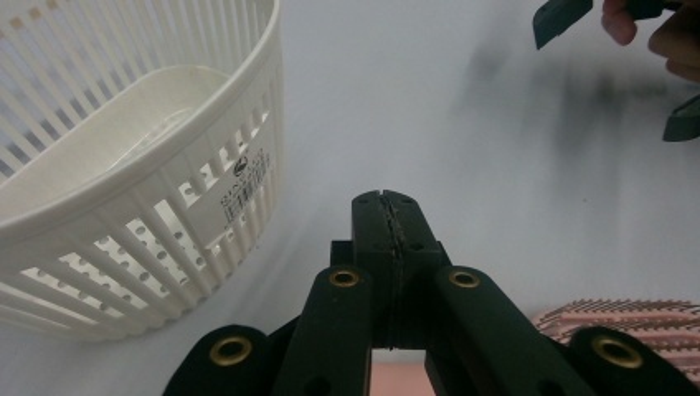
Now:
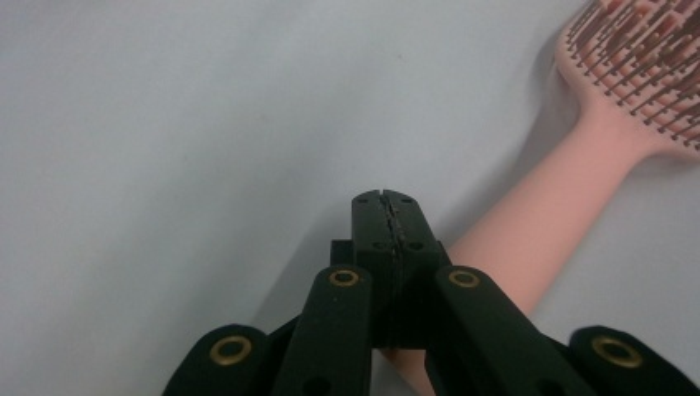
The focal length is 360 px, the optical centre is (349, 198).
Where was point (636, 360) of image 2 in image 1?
on the gripper
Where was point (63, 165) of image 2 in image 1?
out of view
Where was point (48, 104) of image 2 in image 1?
out of view
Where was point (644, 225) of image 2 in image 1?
out of view
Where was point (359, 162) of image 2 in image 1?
out of view
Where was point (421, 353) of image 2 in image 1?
on the gripper
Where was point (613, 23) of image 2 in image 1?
out of view
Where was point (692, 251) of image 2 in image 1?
out of view
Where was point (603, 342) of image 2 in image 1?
on the gripper
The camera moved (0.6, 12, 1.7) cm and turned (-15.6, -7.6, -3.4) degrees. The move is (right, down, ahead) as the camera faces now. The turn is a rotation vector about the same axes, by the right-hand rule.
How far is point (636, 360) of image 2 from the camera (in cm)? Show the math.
Match in image 1: it moves with the camera, so can't triangulate
Estimated depth ≈ 5.3 cm
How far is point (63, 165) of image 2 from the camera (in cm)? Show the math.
Match in image 1: out of view, so can't triangulate
Estimated depth ≈ 13.5 cm
